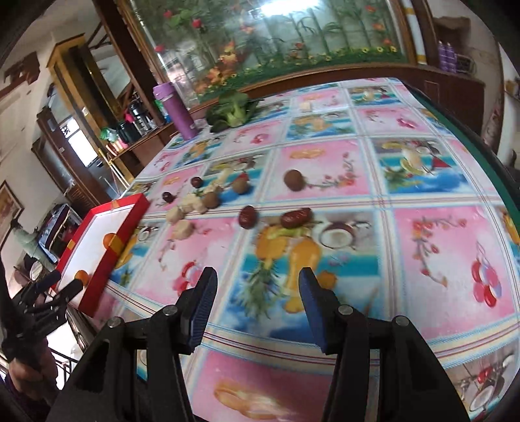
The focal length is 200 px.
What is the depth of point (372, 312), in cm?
11.4
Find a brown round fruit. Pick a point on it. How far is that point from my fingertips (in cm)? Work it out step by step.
Where the fingertips would meet: pixel (259, 274), depth ≈ 12.9 cm
Brown round fruit: pixel (293, 179), depth ≈ 22.4 cm
Forward = object depth - fingertip depth = 22.4 - 12.9 = 9.5 cm
Right of the fingertips ≈ 4.0 cm
Down from the fingertips ≈ -8.3 cm
Straight-line distance = sqrt(forward^2 + right^2 + down^2) = sqrt(9.5^2 + 4.0^2 + (-8.3)^2) = 13.2 cm
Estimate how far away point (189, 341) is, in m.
0.063
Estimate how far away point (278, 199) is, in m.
0.236
